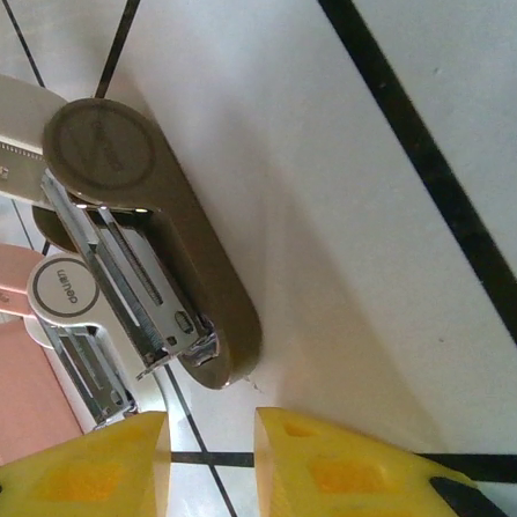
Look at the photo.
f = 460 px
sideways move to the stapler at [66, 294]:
Left by 0.046 m.
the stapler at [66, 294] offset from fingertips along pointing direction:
0.059 m.
